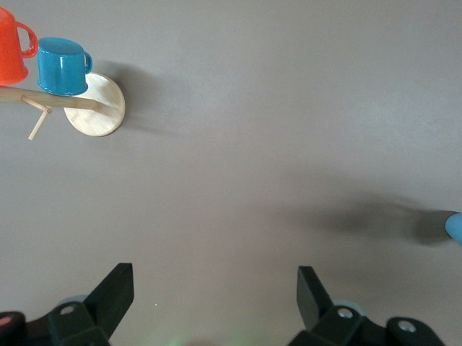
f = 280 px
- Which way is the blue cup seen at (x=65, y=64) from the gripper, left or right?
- The blue cup seen at (x=65, y=64)? left.
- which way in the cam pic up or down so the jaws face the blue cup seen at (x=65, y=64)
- Shift up.
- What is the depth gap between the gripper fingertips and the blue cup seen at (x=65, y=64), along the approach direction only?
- That'd be 28.5 cm.
